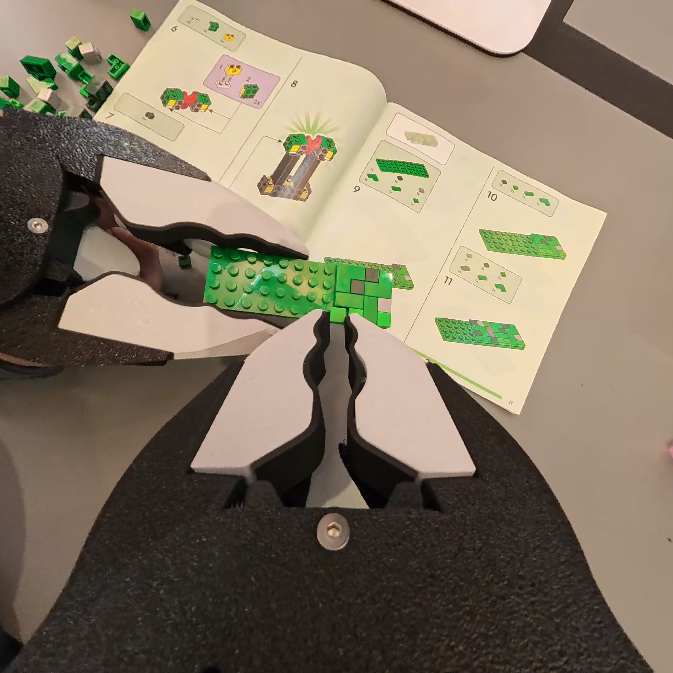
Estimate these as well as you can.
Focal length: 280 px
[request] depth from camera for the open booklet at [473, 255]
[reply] The estimated depth of the open booklet at [473, 255] from the camera is 0.220 meters.
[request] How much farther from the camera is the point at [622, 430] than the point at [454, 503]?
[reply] With the point at [454, 503] set to zero depth, the point at [622, 430] sits at 0.154 meters.
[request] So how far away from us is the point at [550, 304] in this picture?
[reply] From the viewpoint of this photo, the point at [550, 304] is 0.218 meters away.
